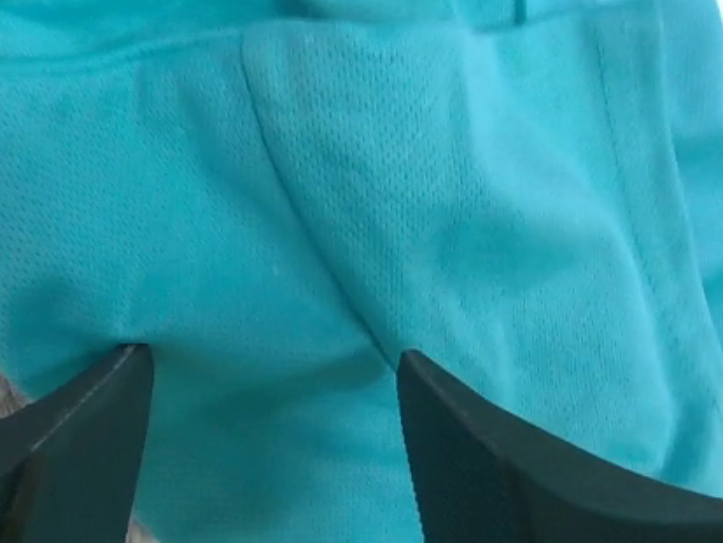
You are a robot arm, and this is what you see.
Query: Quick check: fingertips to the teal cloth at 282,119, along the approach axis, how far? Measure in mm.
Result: Roughly 31 millimetres
